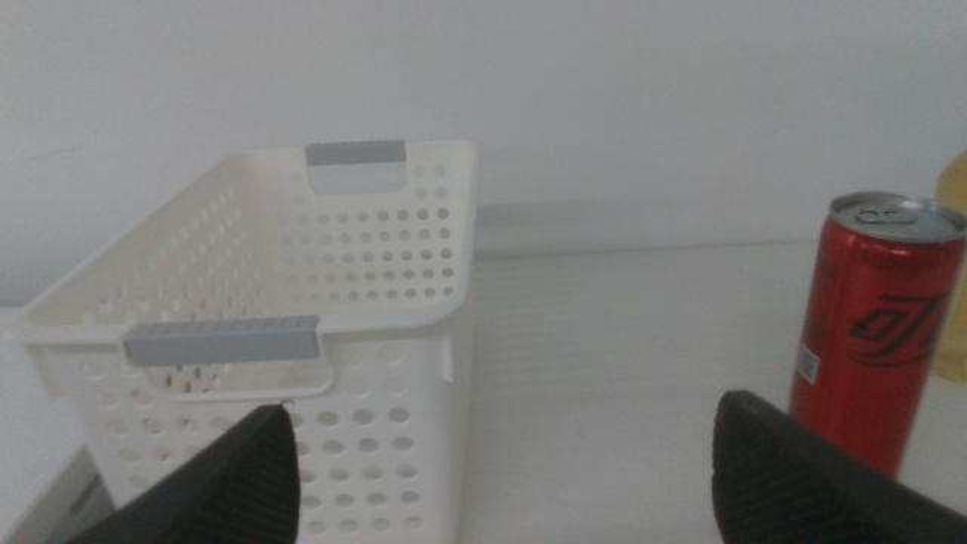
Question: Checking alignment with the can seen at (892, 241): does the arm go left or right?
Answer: Looks like right.

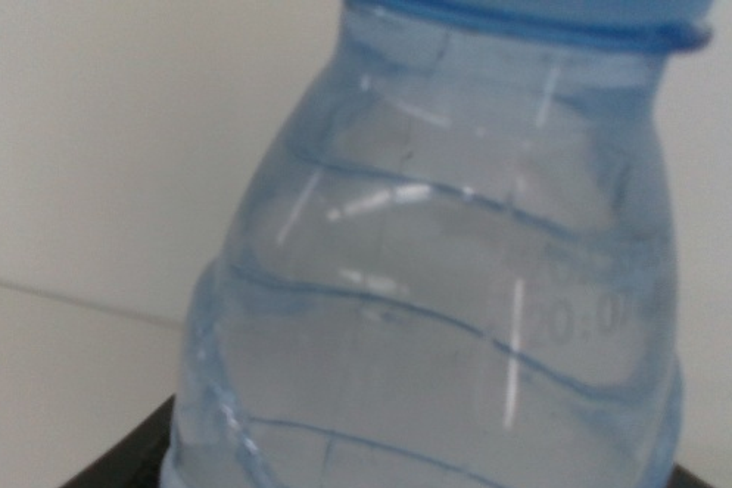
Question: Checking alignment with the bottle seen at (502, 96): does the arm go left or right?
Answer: Looks like right.

